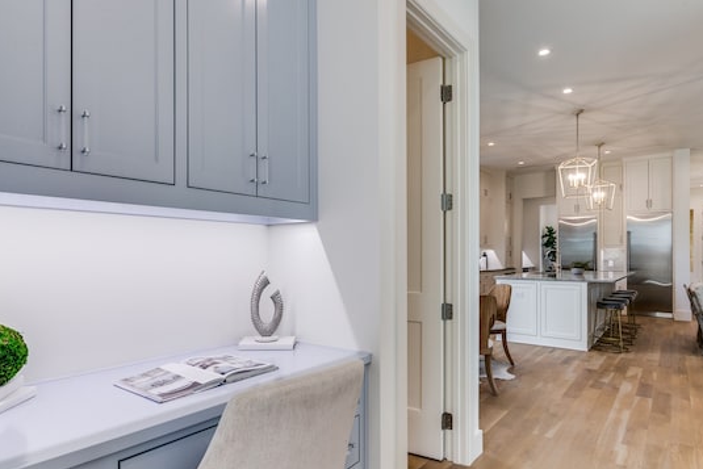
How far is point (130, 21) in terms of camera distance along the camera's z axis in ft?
4.36

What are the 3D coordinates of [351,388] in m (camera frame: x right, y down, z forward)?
(0.00, 0.40, 1.16)

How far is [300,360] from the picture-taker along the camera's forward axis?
5.53 feet

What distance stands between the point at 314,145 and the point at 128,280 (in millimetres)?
913

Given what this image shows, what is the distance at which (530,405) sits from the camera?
3581 mm

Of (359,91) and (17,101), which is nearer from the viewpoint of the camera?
(17,101)

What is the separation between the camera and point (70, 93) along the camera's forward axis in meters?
1.19

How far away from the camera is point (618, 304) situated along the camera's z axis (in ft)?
18.6

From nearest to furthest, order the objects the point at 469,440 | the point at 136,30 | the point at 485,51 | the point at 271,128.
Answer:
the point at 136,30
the point at 271,128
the point at 469,440
the point at 485,51

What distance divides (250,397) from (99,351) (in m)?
0.87

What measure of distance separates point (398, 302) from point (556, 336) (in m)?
4.52

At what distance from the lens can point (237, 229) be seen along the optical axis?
2024mm

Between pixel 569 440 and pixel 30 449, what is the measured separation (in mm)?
3023

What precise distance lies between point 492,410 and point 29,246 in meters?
3.22

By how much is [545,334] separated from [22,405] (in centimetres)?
566

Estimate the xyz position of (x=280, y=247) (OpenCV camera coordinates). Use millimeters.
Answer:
(-329, 62, 2092)

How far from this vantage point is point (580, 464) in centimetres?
257

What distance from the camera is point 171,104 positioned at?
1423mm

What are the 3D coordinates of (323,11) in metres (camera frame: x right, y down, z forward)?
(-0.12, -0.96, 1.97)

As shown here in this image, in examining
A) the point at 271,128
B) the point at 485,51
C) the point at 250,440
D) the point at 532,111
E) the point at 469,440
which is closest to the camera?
the point at 250,440

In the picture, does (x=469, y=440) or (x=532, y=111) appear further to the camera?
(x=532, y=111)

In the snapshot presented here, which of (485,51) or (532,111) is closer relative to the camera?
(485,51)

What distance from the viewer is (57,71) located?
45.9 inches
